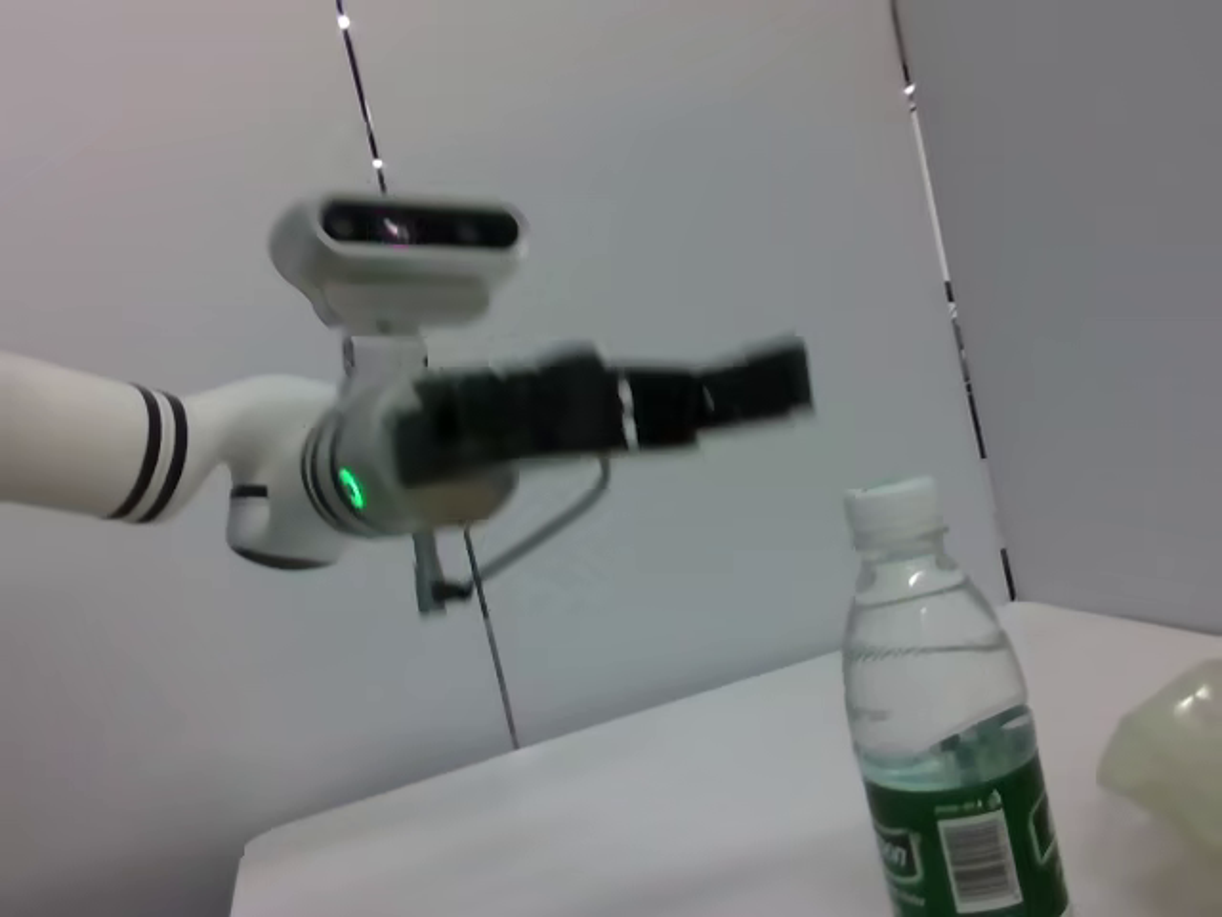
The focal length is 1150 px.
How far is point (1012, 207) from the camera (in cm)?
80.7
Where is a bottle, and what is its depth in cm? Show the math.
Location: (936, 688)
Edges: (849, 725), (1025, 690)
Apparent size = √((1025 - 849)² + (725 - 690)²) = 179 px
Physical size ≈ 5.9 cm
Depth = focal length · physical size / apparent size = 1150 · 5.9 / 179 = 37.9 cm
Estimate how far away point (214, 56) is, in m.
0.773
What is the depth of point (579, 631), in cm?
85.2
